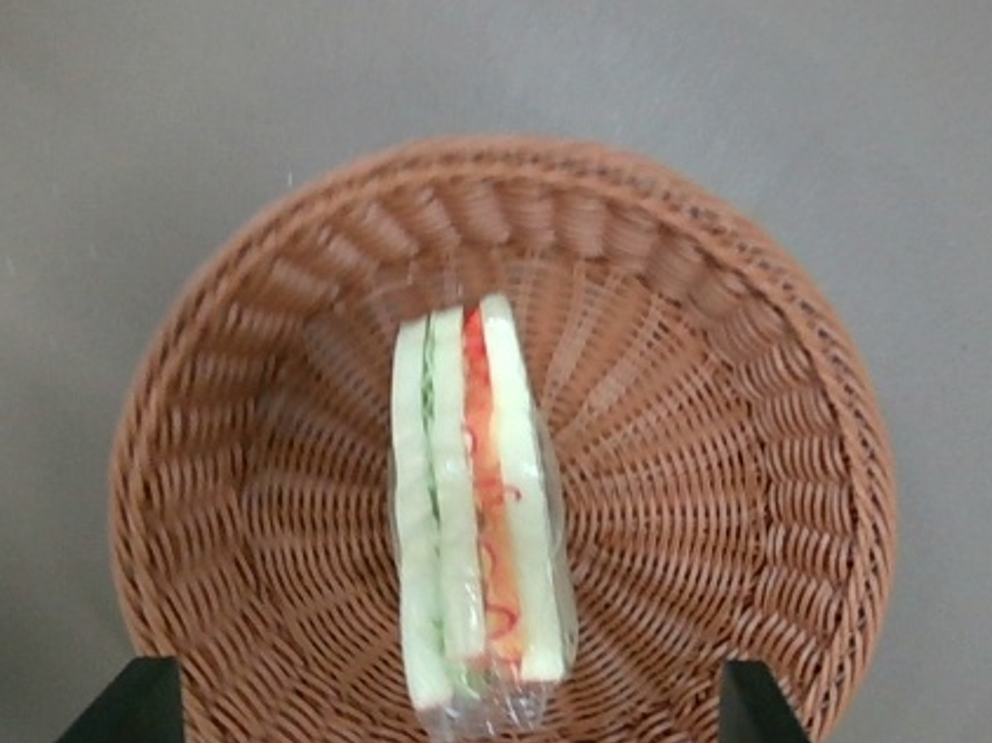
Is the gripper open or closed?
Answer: It is open.
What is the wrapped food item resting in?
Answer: The wrapped sandwich is in a round brown woven basket.
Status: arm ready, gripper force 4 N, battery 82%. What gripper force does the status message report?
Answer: The reported gripper force is 4 N.
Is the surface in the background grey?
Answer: Yes, it is.
